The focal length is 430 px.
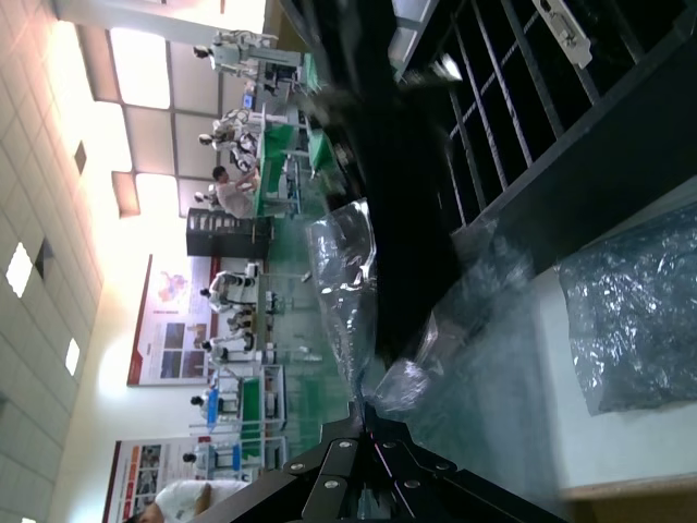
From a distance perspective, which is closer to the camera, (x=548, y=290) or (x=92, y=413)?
(x=548, y=290)

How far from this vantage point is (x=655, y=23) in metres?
0.341

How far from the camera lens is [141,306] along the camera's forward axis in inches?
297.44

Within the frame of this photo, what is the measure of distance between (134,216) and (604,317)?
29.107ft

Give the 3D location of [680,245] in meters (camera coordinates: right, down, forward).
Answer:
(0.290, -0.012, 0.366)

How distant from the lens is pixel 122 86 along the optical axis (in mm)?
6578

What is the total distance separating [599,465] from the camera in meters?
0.437

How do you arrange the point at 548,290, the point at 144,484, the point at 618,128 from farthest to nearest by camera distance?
1. the point at 144,484
2. the point at 548,290
3. the point at 618,128

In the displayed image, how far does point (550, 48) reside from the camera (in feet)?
1.367

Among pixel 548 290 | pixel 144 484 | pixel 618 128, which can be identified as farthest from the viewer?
pixel 144 484

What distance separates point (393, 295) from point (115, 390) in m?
7.827

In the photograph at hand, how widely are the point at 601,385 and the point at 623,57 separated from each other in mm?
297

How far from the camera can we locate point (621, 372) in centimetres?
39.4

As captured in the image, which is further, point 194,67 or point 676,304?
point 194,67

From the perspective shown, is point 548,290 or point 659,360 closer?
point 659,360

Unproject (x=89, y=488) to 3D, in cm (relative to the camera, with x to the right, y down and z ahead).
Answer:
(-365.4, 327.3, 603.6)

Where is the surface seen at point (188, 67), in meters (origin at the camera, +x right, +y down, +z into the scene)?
(-2.404, -2.955, 6.512)

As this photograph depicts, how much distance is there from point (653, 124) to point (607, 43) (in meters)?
0.097

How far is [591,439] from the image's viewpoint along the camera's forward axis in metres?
0.449

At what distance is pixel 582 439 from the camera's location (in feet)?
1.513

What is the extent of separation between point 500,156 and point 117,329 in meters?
8.014

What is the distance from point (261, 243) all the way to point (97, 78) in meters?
3.577

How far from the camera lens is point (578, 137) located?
0.323 metres
